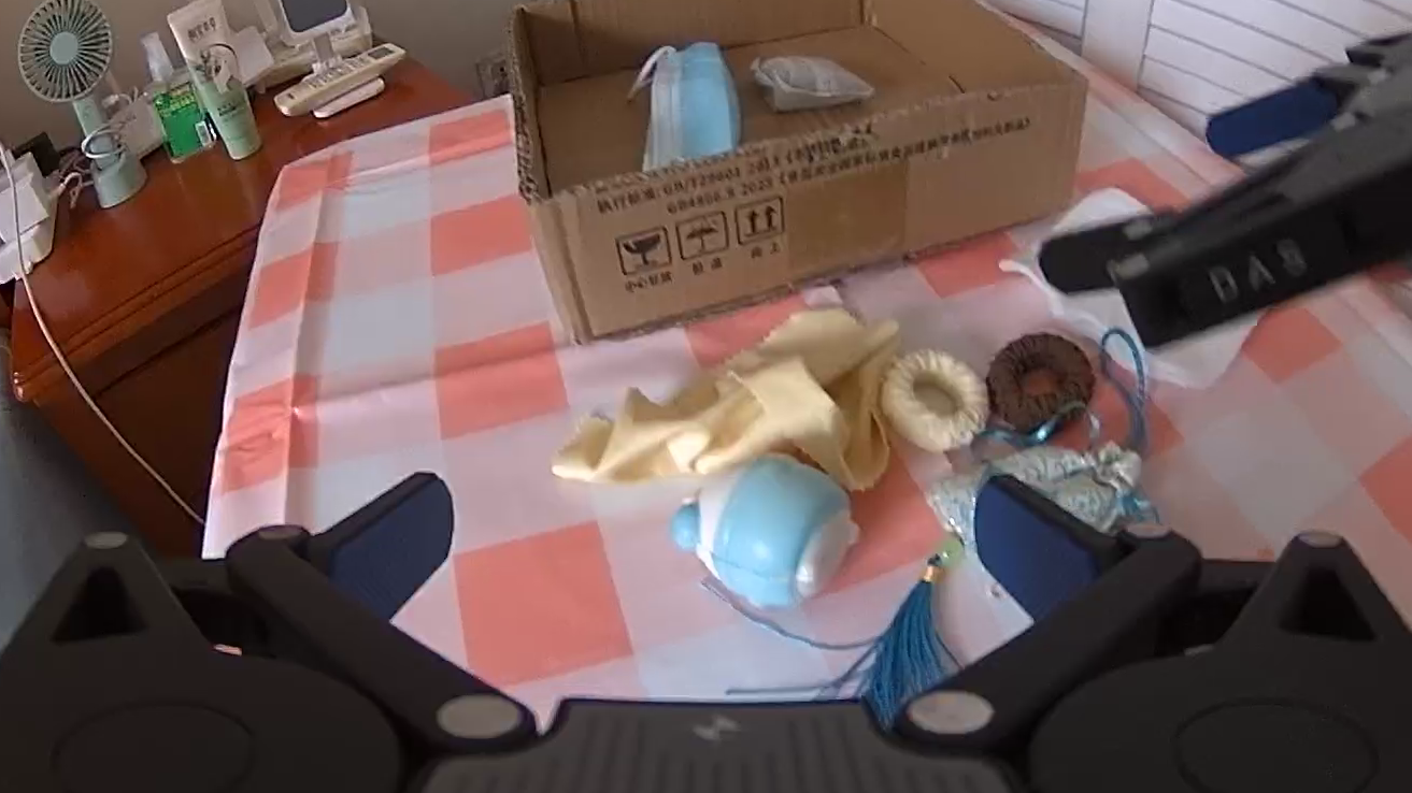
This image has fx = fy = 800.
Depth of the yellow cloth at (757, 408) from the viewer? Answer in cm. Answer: about 27.4 cm
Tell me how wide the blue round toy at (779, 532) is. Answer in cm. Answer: about 4.6 cm
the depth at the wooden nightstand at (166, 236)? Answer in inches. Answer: about 22.1 in
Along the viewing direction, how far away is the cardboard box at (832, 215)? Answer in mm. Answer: about 334 mm
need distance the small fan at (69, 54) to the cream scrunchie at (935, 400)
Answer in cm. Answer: about 77.8 cm
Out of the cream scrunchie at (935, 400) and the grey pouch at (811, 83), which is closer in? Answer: the cream scrunchie
